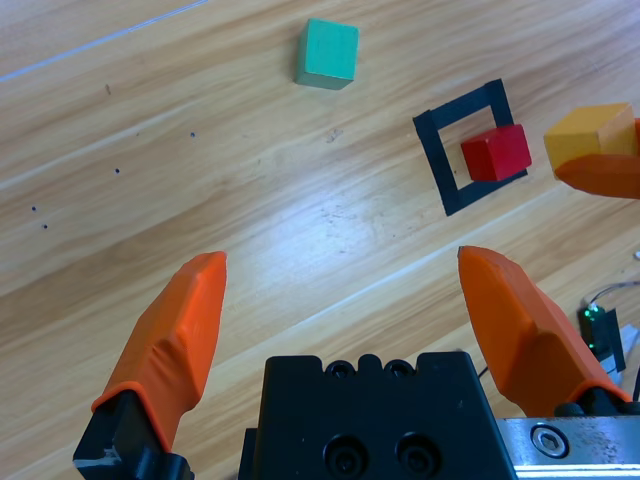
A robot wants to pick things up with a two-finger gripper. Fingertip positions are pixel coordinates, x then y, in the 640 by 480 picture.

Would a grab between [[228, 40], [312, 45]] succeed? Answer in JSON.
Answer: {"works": false, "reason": "finger_hits_object"}

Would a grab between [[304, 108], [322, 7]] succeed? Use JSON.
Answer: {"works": true}

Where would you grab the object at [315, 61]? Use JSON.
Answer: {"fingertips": [[284, 53], [357, 67]]}

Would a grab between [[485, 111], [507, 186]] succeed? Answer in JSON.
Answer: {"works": true}

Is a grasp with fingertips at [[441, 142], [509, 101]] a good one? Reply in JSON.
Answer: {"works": false, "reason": "slips"}

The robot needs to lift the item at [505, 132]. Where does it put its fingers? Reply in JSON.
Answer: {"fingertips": [[481, 109], [497, 194]]}

